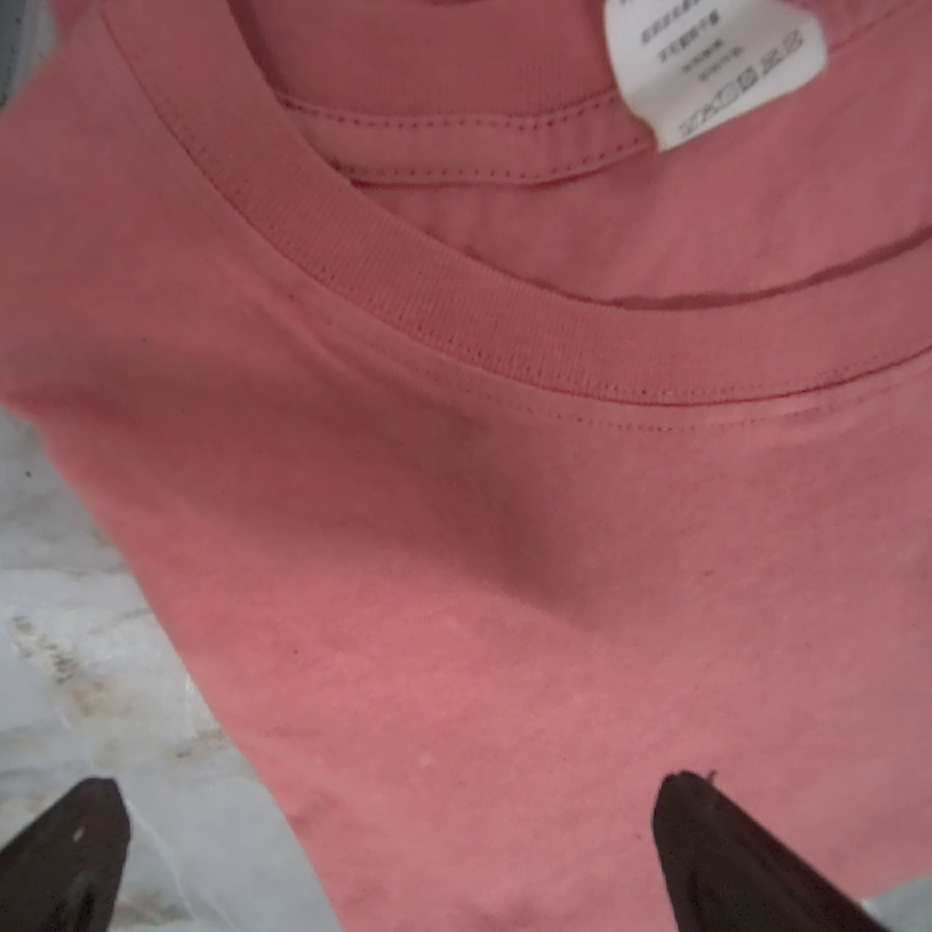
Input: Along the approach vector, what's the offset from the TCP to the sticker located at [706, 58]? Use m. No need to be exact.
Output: 0.06
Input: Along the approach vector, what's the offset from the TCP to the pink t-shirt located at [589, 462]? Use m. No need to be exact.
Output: 0.05
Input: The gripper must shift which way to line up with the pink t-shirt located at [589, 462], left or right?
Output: right
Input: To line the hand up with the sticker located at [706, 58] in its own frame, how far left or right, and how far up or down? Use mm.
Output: right: 57, up: 111
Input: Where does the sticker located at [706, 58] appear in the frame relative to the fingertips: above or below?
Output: above
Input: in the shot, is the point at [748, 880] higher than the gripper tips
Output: no
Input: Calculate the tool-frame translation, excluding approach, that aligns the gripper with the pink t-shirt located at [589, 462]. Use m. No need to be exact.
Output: right: 0.04, up: 0.04
